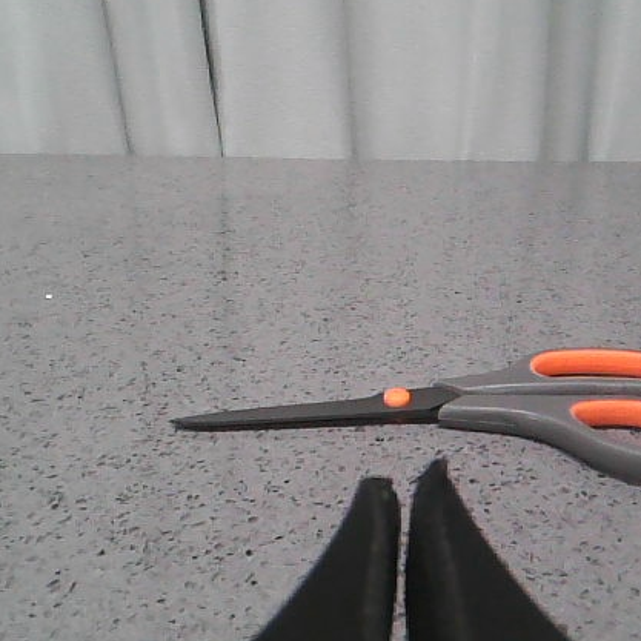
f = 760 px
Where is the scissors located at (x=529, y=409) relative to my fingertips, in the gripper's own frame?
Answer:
Right by 46mm, down by 55mm, forward by 145mm.
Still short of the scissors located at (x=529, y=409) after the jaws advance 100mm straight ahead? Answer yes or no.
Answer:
Yes.
